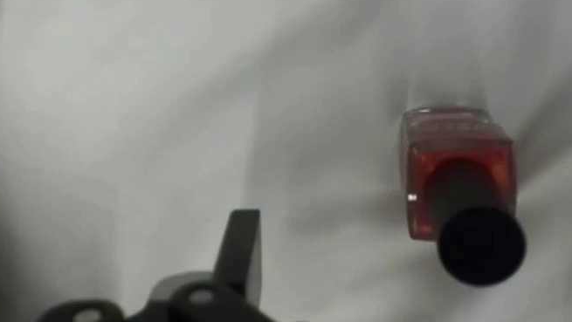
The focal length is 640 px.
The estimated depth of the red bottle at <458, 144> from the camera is 0.159m.
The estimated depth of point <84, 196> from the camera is 0.225m.
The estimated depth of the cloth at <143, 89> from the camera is 0.211m.
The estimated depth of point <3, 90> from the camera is 0.220m.
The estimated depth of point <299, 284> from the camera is 0.220m.
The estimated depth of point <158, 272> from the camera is 0.228m.
